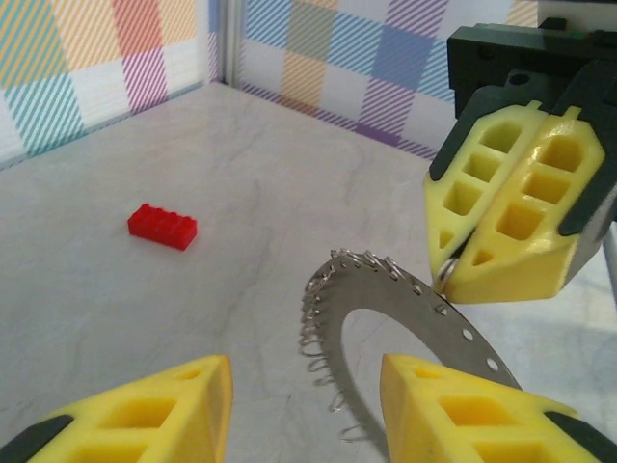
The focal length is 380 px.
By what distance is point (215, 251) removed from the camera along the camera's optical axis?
0.402m

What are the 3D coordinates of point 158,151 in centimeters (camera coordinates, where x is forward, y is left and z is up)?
(52.6, 20.2, 11.3)

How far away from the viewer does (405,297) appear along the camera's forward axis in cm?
13.6

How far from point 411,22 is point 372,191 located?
301mm

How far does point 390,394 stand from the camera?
84 mm

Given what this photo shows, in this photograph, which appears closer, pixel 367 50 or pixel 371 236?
pixel 371 236

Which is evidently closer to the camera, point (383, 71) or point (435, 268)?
point (435, 268)

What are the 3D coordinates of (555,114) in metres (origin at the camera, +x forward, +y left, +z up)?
(0.114, -0.077, 0.036)

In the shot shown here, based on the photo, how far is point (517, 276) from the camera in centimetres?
11.3

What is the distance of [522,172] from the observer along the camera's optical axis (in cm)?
11.5

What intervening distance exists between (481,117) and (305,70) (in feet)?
2.197

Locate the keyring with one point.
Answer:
(424, 317)

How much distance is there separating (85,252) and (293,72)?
0.541 metres

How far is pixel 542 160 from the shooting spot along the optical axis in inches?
4.52

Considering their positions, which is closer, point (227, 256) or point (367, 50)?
point (227, 256)

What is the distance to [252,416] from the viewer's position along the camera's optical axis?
0.923 feet

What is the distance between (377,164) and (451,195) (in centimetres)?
48.6

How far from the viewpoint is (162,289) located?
0.354 meters
